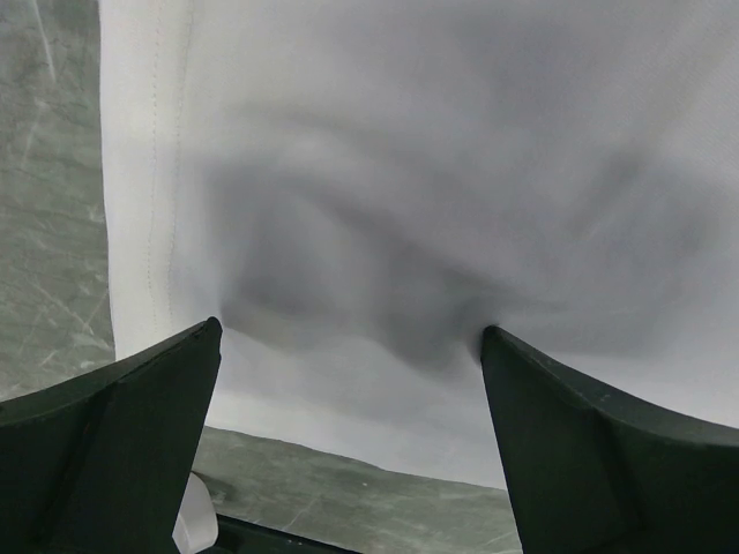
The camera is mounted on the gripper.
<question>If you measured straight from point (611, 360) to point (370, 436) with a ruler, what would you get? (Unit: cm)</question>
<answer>approx 10.1 centimeters</answer>
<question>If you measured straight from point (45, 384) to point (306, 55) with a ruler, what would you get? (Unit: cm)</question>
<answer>approx 18.6 centimeters</answer>
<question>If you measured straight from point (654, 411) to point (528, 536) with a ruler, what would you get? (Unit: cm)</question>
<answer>approx 4.7 centimeters</answer>
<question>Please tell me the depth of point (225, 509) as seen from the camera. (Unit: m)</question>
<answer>Roughly 0.256 meters.</answer>
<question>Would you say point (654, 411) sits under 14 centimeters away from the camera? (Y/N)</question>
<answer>Y</answer>
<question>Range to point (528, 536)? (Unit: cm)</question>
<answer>It's about 10.6 centimeters away.</answer>
